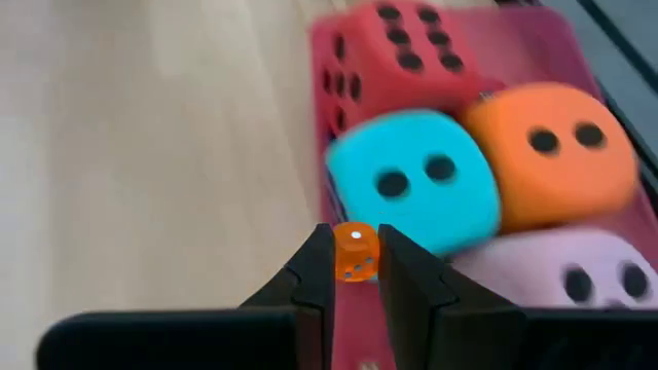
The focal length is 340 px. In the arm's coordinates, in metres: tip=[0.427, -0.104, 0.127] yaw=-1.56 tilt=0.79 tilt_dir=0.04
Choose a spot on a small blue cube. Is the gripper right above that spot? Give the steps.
Small blue cube: pixel (407, 165)
Where the gripper would land: (360, 239)
Error right in the picture ≈ 0.030 m
Error up in the picture ≈ 0.053 m
Picture right, in the arm's axes = (cos(yaw), sin(yaw)) = (cos(-1.56), sin(-1.56)) = (0.011, -1.000)
Picture up, in the arm's axes = (-sin(yaw), cos(yaw)) = (1.000, 0.011)
Move = error right × picture right + error up × picture up = 0.030 × (0.011, -1.000) + 0.053 × (1.000, 0.011) = (0.053, -0.029) m
New position = tip + move = (0.427, -0.104) + (0.053, -0.029) = (0.480, -0.133) m
Length of the move = √(0.053² + (-0.029)²) = 0.060 m
Lined up (within 0.02 m)? 0.060 ≥ 0.02, so no
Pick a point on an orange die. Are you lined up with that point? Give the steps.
Orange die: pixel (547, 133)
Where the gripper would land: (360, 239)
Error right in the picture ≈ 0.109 m
Error up in the picture ≈ 0.074 m
Picture right, in the arm's axes = (cos(yaw), sin(yaw)) = (cos(-1.56), sin(-1.56)) = (0.011, -1.000)
Picture up, in the arm's axes = (-sin(yaw), cos(yaw)) = (1.000, 0.011)
Move = error right × picture right + error up × picture up = 0.109 × (0.011, -1.000) + 0.074 × (1.000, 0.011) = (0.075, -0.108) m
New position = tip + move = (0.427, -0.104) + (0.075, -0.108) = (0.502, -0.212) m
Length of the move = √(0.075² + (-0.108)²) = 0.131 m
Lined up (within 0.02 m)? 0.131 ≥ 0.02, so no
